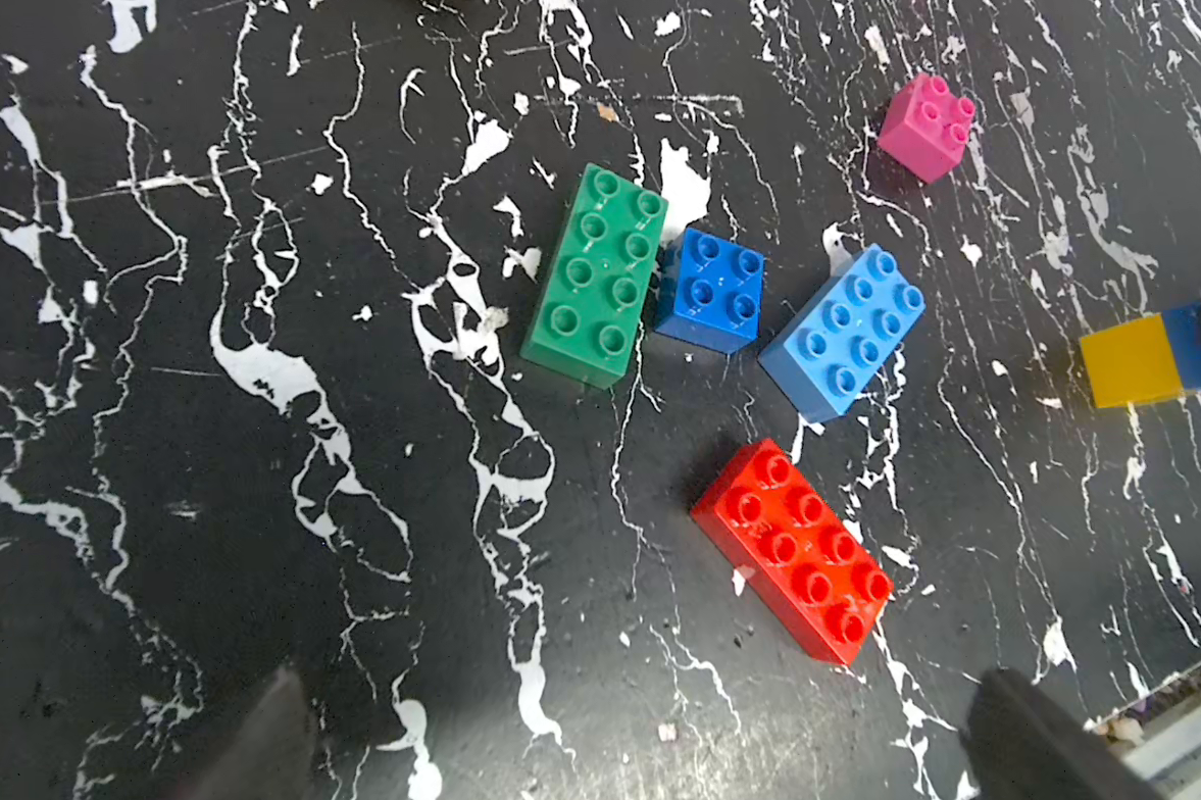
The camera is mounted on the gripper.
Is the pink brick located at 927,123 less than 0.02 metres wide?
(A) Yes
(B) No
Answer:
B
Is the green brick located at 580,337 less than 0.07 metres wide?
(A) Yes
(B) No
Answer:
A
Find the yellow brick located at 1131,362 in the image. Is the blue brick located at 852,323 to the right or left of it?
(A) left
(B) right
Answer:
A
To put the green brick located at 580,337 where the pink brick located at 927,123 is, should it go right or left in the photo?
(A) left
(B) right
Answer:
B
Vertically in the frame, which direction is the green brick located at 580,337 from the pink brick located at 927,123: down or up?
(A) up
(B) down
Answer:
B
